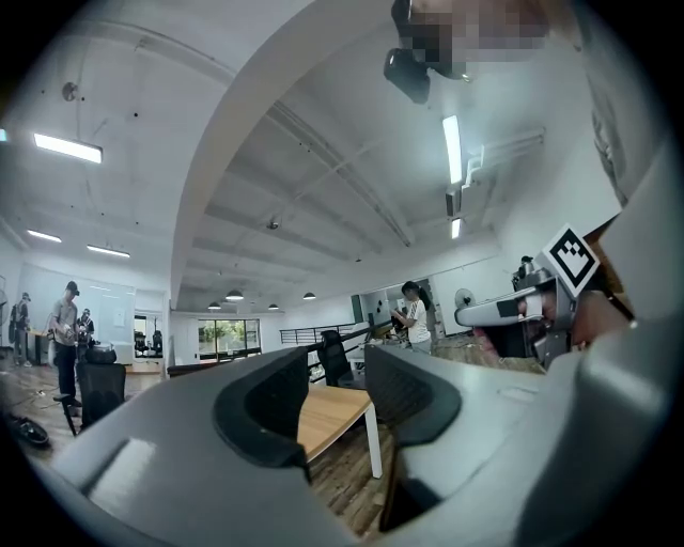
The extra depth of point [356, 258] over the table at pixel [327, 411] is 6.22 m.
From the viewpoint of this photo, point [462, 301] is 4.38 m away.
The depth of point [345, 238] is 5.22 m.
Going straight from point [450, 344] to the table at pixel [327, 411] covers 4.65 m.
In this image, the depth of point [375, 211] is roughly 3.46 m.
